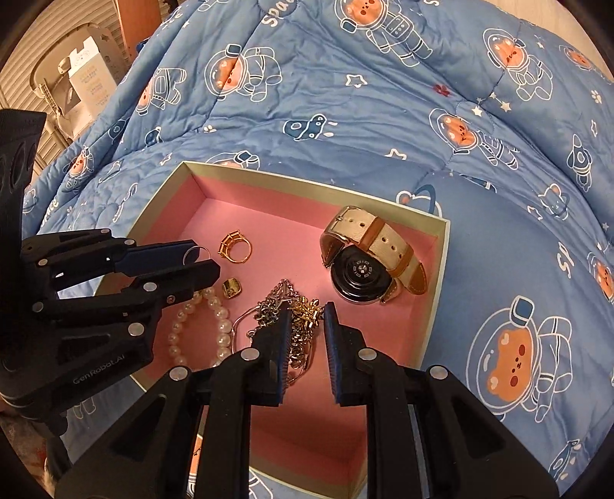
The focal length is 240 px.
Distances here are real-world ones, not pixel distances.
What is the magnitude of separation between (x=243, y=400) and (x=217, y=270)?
3.55 inches

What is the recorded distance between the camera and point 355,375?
7.2 cm

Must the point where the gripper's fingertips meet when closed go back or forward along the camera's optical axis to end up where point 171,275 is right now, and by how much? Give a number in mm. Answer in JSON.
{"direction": "back", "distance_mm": 20}

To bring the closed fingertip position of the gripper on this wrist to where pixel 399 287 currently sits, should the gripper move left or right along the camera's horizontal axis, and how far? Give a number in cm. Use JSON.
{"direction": "right", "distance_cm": 5.7}

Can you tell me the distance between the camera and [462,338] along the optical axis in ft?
0.375

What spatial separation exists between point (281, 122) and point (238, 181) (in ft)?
0.449

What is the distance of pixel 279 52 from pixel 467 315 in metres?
0.333

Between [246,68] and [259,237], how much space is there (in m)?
0.228

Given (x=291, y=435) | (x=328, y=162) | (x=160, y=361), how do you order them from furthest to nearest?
(x=328, y=162) > (x=160, y=361) > (x=291, y=435)

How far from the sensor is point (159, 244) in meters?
0.128

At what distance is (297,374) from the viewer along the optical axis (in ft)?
0.418

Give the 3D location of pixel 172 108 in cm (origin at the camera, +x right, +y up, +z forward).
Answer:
(-19.3, 20.0, 25.5)

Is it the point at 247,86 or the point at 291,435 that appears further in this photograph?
the point at 247,86

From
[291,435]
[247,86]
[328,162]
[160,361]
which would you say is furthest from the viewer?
[247,86]

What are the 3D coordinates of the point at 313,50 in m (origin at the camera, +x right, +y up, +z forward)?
(0.009, 0.249, 0.220)

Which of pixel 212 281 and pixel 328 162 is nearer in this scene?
pixel 212 281

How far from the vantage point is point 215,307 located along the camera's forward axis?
0.493 feet

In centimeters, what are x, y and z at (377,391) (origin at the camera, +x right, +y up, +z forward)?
(2.2, -4.4, 6.0)

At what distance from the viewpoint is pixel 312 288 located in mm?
152

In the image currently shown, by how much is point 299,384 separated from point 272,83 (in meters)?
0.313

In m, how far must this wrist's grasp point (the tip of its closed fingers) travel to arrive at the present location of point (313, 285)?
0.027

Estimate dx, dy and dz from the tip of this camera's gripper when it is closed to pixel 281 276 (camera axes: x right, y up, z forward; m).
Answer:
(-0.018, 0.017, 0.030)

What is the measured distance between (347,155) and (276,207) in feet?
0.289

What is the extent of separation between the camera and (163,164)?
247 mm

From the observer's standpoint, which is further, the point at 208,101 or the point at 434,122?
the point at 208,101

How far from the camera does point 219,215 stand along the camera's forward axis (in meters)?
0.193

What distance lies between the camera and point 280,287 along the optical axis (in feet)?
0.507
